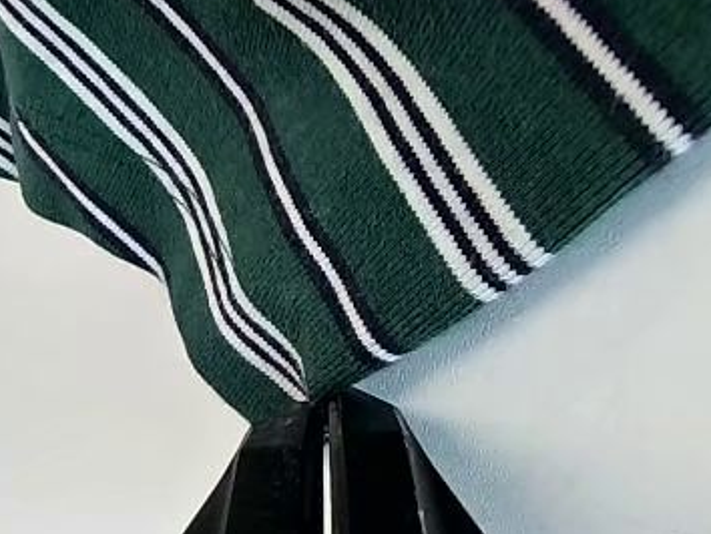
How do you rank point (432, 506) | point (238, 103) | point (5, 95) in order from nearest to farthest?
point (432, 506)
point (238, 103)
point (5, 95)

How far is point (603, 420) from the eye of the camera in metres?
0.077

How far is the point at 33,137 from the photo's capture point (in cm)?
13.1

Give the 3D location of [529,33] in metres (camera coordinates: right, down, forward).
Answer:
(0.018, -0.024, 0.074)

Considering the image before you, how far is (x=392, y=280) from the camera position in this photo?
84mm

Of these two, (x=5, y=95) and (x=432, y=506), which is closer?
(x=432, y=506)

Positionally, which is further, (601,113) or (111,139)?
(111,139)

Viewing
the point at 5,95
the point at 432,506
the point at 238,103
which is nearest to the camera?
the point at 432,506

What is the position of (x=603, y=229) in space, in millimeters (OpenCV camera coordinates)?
(28, -4, 75)

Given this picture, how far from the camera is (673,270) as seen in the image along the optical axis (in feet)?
0.245

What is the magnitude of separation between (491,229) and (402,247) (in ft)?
0.038

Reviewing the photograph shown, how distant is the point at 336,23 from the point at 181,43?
0.109ft

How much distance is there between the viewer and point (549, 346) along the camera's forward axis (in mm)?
82

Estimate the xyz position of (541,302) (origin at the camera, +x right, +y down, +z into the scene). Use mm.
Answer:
(23, 5, 81)

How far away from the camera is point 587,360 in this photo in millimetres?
79

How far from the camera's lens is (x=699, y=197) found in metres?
0.073

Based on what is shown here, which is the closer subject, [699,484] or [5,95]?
[699,484]

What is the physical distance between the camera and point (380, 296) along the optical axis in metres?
0.085

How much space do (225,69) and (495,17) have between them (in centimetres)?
4.3

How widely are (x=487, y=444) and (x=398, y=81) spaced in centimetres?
5.0

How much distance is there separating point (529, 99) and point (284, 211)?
0.119ft

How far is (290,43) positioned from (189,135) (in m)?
0.026

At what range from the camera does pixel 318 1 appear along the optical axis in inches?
3.41
